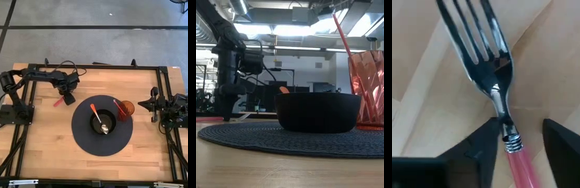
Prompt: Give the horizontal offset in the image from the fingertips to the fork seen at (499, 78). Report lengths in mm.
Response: Left 11 mm.

